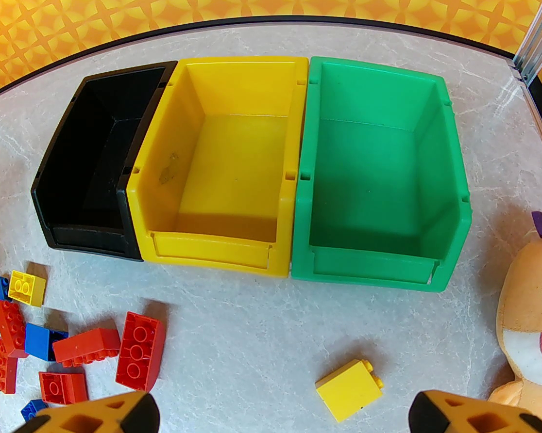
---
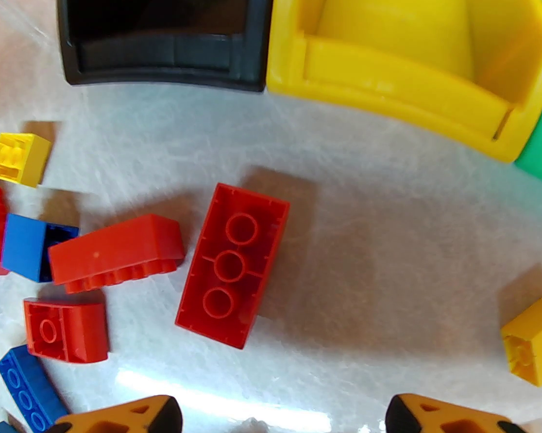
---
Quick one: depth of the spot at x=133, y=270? The spot at x=133, y=270 sits about 13.9 centimetres away.
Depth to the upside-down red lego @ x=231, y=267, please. The camera is 13.8 centimetres from the upside-down red lego @ x=231, y=267.
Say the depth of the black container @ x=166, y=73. Maybe 13.7 centimetres.
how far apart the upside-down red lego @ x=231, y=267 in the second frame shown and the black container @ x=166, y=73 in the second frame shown 9.6 centimetres or so.
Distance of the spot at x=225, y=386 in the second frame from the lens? 14.6 centimetres or so.
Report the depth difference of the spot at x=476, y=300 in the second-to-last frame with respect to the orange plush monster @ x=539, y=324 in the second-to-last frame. That's about 8.3 centimetres.
